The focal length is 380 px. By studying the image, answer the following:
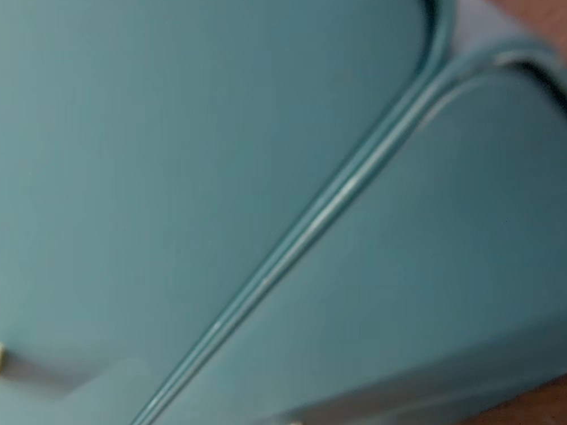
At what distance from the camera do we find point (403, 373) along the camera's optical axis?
8.6cm

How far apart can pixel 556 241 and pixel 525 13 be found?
13.4cm

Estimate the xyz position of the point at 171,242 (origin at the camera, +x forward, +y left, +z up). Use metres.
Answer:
(0.057, 0.017, -0.005)

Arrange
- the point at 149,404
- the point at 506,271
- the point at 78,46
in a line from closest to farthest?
the point at 78,46 < the point at 506,271 < the point at 149,404

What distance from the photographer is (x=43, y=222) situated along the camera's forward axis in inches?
2.10

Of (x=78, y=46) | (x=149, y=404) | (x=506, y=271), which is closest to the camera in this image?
(x=78, y=46)

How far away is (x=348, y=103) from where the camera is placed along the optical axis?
0.048m

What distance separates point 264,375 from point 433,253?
4.6 centimetres

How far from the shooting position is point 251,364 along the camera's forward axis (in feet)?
0.265

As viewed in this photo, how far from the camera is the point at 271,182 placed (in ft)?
0.173

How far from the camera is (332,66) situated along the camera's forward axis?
1.82 inches

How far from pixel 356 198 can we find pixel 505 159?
0.76 inches

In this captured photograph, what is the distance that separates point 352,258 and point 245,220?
1.8 cm

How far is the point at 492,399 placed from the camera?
95mm

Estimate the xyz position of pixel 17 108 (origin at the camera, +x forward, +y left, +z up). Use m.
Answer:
(0.046, 0.032, 0.011)

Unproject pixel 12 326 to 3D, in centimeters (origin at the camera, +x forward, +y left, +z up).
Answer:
(6.5, 5.0, -1.9)

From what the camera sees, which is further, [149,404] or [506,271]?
[149,404]

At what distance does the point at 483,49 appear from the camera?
0.150 ft

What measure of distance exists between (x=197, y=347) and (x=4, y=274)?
36 mm

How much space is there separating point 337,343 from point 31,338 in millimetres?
60

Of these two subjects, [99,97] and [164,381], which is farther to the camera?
[164,381]

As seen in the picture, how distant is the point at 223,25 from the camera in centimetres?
4.3
